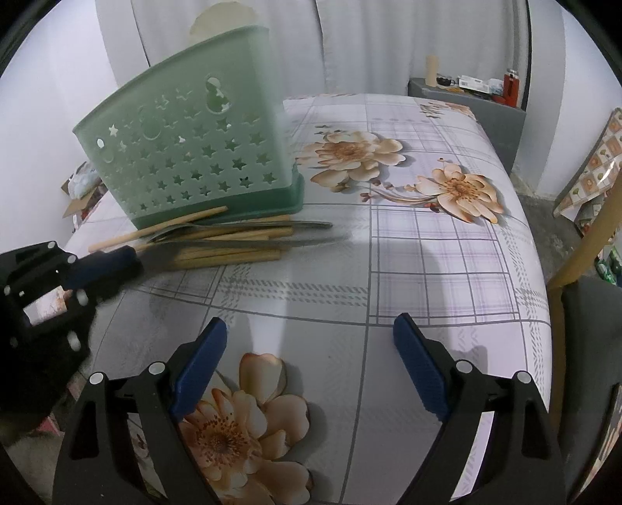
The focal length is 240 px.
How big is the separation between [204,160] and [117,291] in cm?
11.0

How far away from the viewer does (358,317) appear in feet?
0.42

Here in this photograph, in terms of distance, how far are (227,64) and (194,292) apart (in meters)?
0.15

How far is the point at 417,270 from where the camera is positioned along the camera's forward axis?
0.457 feet

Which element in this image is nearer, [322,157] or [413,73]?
[322,157]

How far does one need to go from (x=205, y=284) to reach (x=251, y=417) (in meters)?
0.10

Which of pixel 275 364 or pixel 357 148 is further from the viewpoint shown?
pixel 357 148

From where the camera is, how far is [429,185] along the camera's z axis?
7.41 inches

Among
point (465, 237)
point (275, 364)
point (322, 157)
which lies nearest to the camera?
point (275, 364)

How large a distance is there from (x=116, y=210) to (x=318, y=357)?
0.37 meters

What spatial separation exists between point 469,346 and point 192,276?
190 millimetres

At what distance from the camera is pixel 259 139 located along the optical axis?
14.3 cm

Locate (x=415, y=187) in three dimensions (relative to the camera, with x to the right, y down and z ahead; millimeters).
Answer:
(94, -60, 189)

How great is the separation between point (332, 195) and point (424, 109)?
0.30 meters

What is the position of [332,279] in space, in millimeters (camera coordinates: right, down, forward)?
(15, 14, 146)

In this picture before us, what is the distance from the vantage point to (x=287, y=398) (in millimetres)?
105

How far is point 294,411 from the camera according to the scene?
3.91 inches

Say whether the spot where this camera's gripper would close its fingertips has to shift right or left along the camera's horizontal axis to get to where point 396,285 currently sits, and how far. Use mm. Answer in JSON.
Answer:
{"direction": "right", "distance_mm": 52}

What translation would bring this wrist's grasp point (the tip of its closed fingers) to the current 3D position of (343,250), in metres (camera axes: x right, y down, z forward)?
(0.023, -0.040, 0.030)

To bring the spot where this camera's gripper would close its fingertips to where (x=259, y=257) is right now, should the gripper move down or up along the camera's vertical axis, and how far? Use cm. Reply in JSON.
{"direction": "up", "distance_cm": 3.5}

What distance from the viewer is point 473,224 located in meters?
0.15

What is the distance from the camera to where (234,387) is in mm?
111

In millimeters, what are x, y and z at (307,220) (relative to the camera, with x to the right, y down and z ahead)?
(-1, -28, 184)

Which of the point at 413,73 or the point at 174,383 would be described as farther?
the point at 413,73

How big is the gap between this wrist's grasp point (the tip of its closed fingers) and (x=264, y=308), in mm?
30

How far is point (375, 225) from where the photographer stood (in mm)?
169

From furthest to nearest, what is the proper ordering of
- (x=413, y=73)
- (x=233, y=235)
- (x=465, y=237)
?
(x=413, y=73)
(x=233, y=235)
(x=465, y=237)
